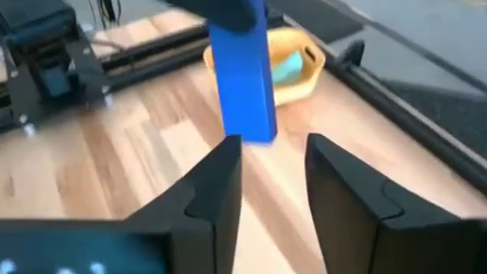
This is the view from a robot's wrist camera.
Is advancing the gripper 20 cm enough to take its fingertips past the yellow tray near <314, 65>?
Options: No | Yes
Answer: No
Need to move the gripper toward the yellow tray near <314, 65> — which way sideways should it go?
Options: right | left
Answer: right
Checking alignment: is the block near <246, 71> within 1.9 cm of the gripper's pointing line?
Options: No | Yes
Answer: Yes
